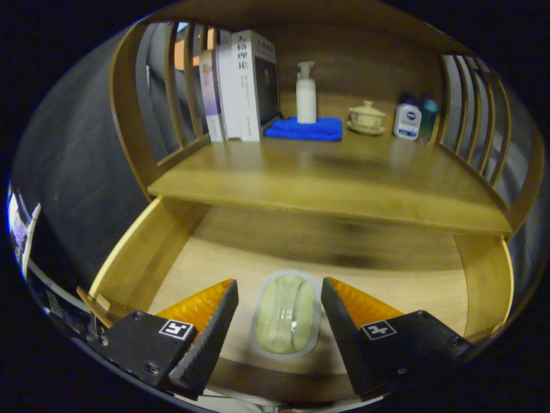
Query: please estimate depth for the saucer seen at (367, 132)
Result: The saucer seen at (367, 132) sits about 31.9 cm away.
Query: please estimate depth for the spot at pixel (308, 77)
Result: The spot at pixel (308, 77) sits about 30.8 cm away.
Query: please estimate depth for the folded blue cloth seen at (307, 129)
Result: The folded blue cloth seen at (307, 129) sits about 30.0 cm away.
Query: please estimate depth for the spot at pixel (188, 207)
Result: The spot at pixel (188, 207) sits about 29.1 cm away.
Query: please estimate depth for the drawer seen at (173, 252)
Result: The drawer seen at (173, 252) sits about 27.0 cm away.
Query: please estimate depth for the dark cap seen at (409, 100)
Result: The dark cap seen at (409, 100) sits about 25.9 cm away.
